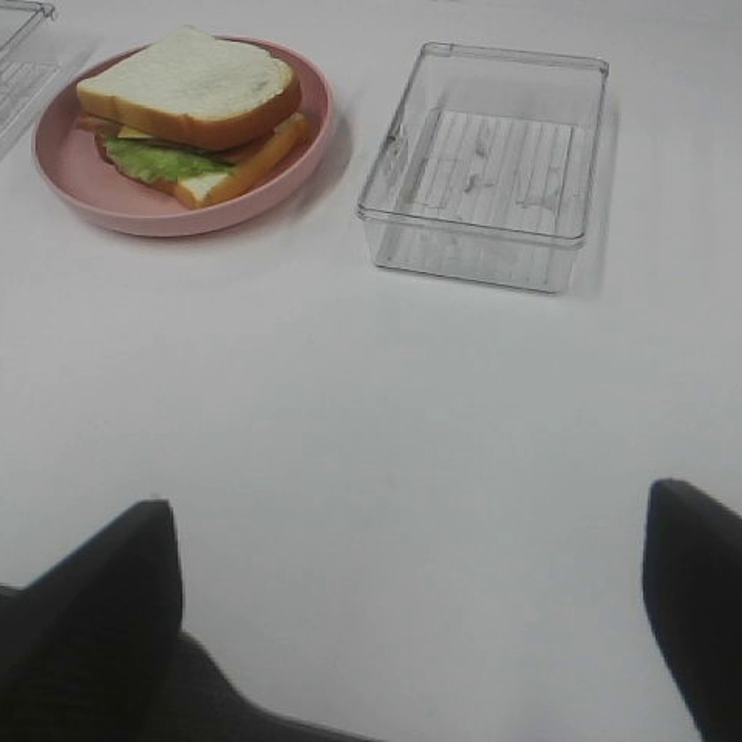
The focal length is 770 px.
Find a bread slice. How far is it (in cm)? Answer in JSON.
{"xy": [203, 91], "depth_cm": 51.0}
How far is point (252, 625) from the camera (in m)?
0.35
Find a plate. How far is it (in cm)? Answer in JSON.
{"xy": [107, 200], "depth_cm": 52.1}
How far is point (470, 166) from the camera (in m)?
0.55
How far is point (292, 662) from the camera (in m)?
0.34
